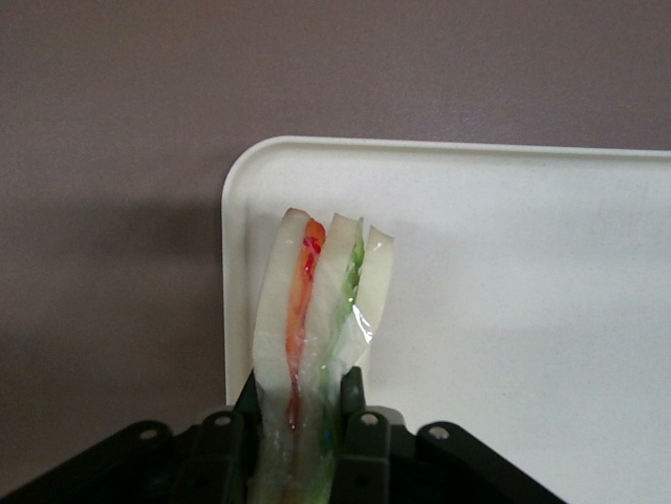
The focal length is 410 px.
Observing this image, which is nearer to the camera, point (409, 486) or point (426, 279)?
point (409, 486)

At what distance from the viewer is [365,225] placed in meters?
0.220

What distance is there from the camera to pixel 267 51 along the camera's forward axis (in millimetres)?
205

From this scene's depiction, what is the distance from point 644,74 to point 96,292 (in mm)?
317

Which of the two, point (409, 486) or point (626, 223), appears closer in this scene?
point (409, 486)

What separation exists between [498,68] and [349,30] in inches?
3.15

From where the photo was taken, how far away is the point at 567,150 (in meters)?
0.215

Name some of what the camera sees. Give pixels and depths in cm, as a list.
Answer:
- sandwich (315, 326): 13.6 cm
- tray (503, 263): 22.8 cm

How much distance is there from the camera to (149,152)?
21.0 centimetres

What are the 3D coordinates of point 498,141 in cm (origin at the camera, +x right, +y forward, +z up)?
(8.6, 21.8, 6.2)

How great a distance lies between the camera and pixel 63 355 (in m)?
0.226

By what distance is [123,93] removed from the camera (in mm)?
205

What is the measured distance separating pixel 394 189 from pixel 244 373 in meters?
0.130

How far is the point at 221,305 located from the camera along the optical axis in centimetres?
22.5

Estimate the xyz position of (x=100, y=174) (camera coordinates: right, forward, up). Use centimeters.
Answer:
(-12.4, 21.1, 4.3)

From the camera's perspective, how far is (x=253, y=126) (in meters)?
0.211

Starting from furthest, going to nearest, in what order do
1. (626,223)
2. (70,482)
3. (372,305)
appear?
(626,223) > (372,305) > (70,482)

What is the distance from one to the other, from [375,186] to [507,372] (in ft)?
0.439
